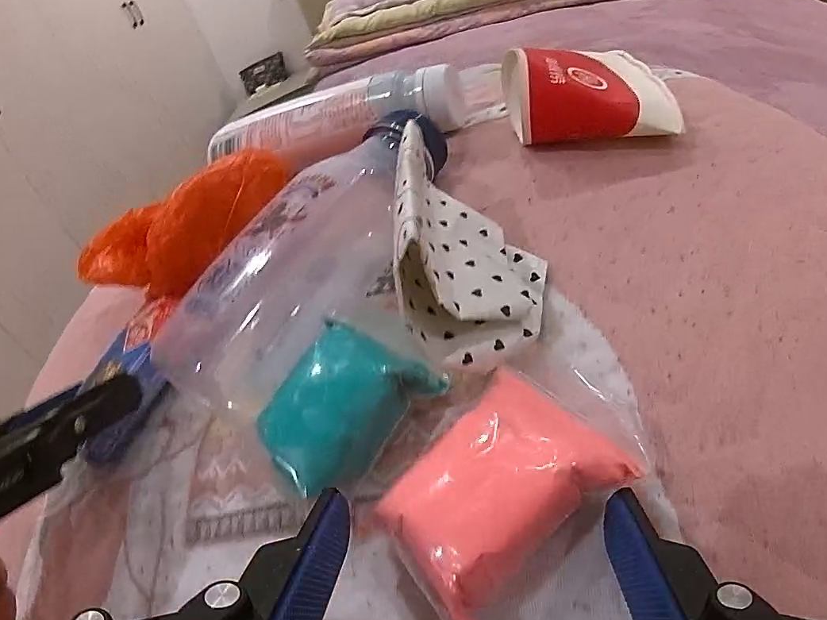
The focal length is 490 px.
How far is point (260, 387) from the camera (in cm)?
14.7
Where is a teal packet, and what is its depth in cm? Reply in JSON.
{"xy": [331, 413], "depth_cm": 13.5}
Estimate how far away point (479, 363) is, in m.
0.14
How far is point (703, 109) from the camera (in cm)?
21.1
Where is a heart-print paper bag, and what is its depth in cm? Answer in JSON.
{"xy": [458, 263], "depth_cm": 15.0}
